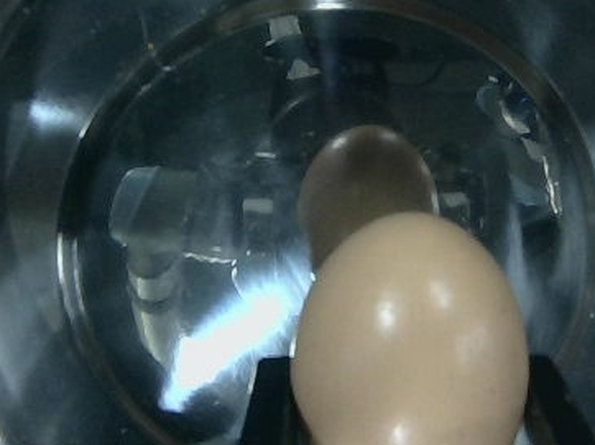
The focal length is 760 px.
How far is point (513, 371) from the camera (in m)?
0.135
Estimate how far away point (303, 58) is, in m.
0.169
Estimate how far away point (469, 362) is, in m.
0.129
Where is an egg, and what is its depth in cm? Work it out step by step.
Pixel: (410, 365)
Edge pixels: (291, 367), (526, 367)
Size in pixels = 526 - 291 = 235 px
Real size ~ 4.3 cm
Depth = focal length * real size / size in pixels = 760 * 4.3 / 235 = 13.9 cm
